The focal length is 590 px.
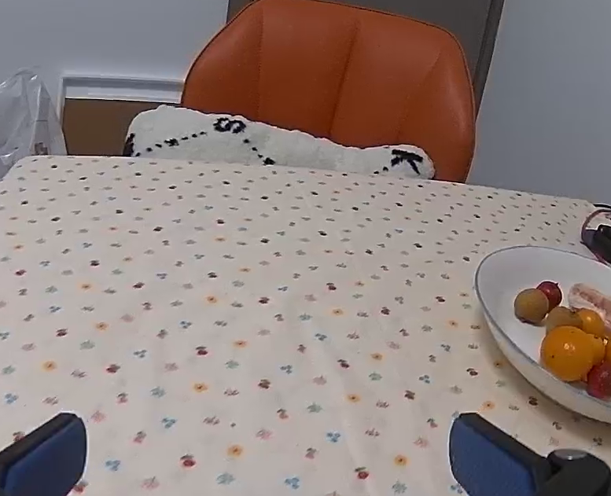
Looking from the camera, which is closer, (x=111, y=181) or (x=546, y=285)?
(x=546, y=285)

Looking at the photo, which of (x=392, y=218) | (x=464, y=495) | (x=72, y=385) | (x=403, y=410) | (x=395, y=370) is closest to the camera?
(x=464, y=495)

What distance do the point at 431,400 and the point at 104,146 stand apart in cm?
156.3

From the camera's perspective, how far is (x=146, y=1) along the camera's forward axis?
160.9 cm

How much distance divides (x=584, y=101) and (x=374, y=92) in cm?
79.9

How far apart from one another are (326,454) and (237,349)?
9.5cm

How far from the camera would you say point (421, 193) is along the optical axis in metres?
0.644

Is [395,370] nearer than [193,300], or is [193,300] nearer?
[395,370]

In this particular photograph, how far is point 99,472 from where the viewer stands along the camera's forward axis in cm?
25.6

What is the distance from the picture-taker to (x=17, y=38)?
5.137 feet

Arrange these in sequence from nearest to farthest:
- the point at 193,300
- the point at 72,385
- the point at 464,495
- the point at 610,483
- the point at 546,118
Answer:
the point at 610,483 → the point at 464,495 → the point at 72,385 → the point at 193,300 → the point at 546,118

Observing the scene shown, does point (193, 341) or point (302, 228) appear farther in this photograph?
point (302, 228)

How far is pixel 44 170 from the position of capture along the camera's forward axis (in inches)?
21.44

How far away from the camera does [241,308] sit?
0.398 meters

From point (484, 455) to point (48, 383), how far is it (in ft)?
0.855

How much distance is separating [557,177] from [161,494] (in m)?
1.520

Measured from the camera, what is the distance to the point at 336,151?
2.935ft

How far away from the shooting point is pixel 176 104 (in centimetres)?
167.6

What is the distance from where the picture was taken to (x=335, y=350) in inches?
14.75

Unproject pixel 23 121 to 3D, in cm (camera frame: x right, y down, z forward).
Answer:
(-77.9, -36.3, 147.7)

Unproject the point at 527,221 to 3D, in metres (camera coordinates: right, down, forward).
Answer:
(0.251, -0.032, 0.630)

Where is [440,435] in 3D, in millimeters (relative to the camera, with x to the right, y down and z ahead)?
(79, 107, 320)

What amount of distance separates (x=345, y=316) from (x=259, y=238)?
4.64 inches
